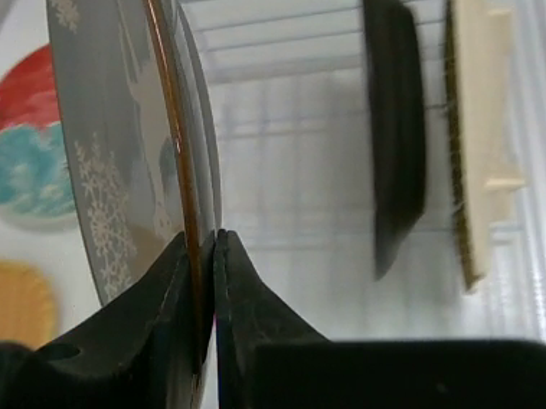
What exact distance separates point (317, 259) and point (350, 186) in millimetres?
70

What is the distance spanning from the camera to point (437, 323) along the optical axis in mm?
451

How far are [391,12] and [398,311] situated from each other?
0.249 meters

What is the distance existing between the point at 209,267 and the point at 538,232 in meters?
0.399

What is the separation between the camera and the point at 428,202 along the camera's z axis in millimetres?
481

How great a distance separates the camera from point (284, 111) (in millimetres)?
539

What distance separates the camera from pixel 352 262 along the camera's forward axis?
18.87 inches

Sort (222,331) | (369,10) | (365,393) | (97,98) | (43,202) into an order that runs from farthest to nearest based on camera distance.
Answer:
(43,202) > (369,10) > (97,98) > (222,331) > (365,393)

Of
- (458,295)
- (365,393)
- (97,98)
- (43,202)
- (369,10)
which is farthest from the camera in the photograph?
(43,202)

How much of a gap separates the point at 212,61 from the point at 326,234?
0.218 metres

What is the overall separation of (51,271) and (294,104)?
0.284 metres

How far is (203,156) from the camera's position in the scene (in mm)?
135

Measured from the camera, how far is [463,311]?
449 millimetres

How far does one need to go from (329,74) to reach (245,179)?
5.05 inches

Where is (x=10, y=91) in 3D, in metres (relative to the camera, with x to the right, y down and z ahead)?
(-0.287, -0.124, 0.596)

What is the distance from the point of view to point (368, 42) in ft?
0.924

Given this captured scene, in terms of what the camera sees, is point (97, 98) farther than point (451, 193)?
No

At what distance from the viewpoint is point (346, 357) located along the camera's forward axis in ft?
0.113

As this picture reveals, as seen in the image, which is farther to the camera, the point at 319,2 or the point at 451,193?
the point at 319,2

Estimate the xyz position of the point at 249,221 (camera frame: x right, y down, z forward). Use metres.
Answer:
(-0.021, 0.014, 0.511)

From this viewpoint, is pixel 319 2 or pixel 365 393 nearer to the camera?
pixel 365 393

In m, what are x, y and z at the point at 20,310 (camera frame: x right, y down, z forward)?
(-0.236, 0.099, 0.520)

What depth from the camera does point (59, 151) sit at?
0.569 metres
